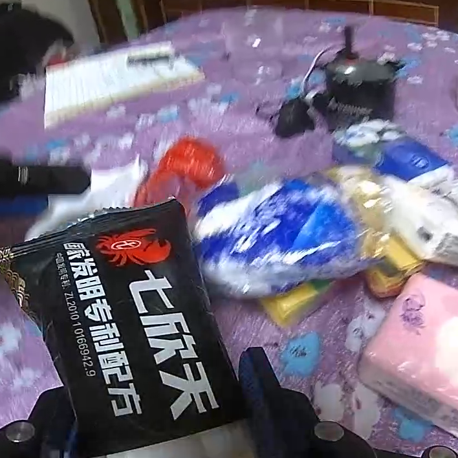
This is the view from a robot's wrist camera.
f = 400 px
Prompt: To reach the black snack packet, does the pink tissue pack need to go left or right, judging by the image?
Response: left

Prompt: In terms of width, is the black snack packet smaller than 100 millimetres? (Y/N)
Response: Y

